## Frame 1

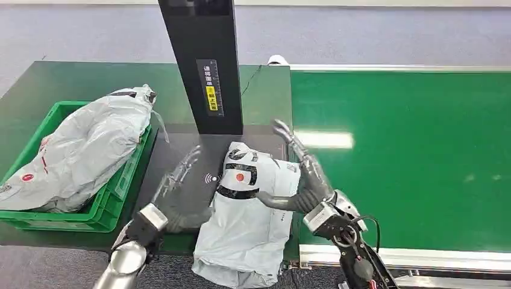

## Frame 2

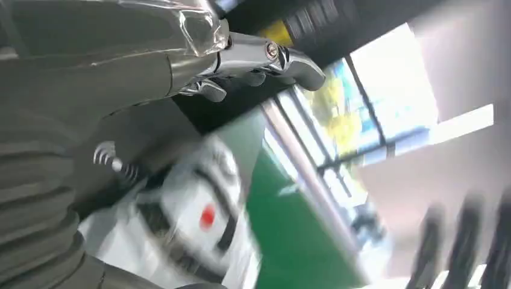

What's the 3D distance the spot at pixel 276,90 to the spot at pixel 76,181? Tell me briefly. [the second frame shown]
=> My estimate is 268 mm.
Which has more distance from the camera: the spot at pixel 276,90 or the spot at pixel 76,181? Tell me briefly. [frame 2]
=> The spot at pixel 276,90 lies farther out.
